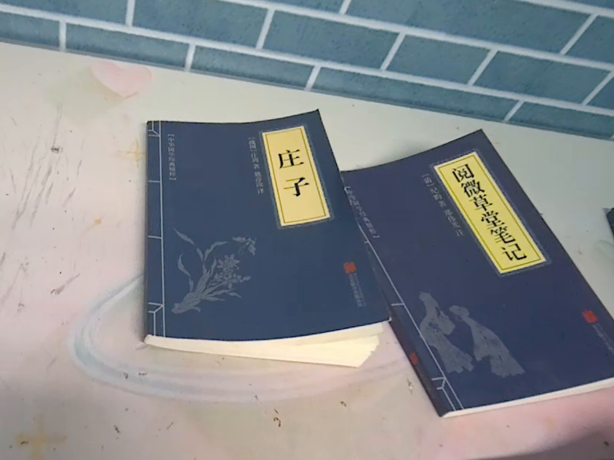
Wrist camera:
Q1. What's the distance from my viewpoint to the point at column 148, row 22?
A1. Roughly 44.0 cm.

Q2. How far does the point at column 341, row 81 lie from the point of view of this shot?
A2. Roughly 53.1 cm.

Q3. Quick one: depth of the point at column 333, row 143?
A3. Roughly 44.4 cm.

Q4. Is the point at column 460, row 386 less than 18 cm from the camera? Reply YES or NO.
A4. NO.

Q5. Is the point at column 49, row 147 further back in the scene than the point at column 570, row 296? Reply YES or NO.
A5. NO.

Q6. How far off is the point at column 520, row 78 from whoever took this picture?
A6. Roughly 57.6 cm.

